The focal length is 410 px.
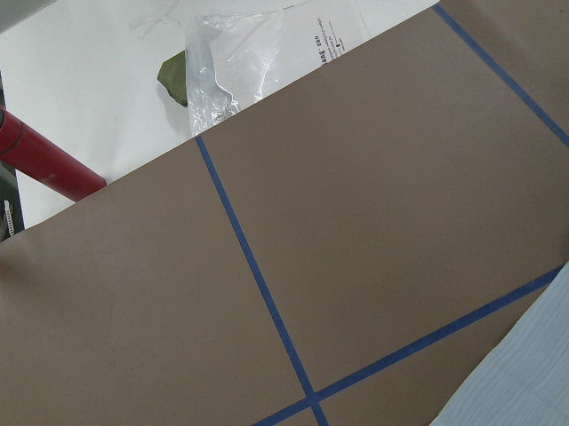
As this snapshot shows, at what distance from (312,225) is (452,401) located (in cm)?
24.7

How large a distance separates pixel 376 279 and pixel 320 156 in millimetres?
183

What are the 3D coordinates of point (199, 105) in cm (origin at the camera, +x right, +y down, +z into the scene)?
(-15.7, -20.4, 76.3)

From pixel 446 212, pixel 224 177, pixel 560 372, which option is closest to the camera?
pixel 560 372

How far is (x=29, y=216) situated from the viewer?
2.495 feet

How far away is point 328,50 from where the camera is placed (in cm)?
75.5

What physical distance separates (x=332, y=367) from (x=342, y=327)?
0.150 feet

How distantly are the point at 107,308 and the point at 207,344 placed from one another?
0.16 metres

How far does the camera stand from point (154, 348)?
52.0 centimetres

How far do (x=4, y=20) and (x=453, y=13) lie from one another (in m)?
1.05

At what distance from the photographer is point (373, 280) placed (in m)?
0.48

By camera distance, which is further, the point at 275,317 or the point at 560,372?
the point at 275,317

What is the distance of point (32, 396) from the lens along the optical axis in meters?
0.54

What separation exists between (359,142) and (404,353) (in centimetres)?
27.1

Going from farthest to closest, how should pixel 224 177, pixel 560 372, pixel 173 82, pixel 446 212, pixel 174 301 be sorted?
1. pixel 173 82
2. pixel 224 177
3. pixel 174 301
4. pixel 446 212
5. pixel 560 372

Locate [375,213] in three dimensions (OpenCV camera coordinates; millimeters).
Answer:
(112, -3, 513)

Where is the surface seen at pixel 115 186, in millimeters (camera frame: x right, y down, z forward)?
(-259, -44, 630)

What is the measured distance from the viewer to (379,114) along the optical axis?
1.846 ft

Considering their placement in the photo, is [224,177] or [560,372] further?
[224,177]

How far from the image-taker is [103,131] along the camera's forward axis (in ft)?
2.67

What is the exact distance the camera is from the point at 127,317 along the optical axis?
0.54 metres

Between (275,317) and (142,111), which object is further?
(142,111)

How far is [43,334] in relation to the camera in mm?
566
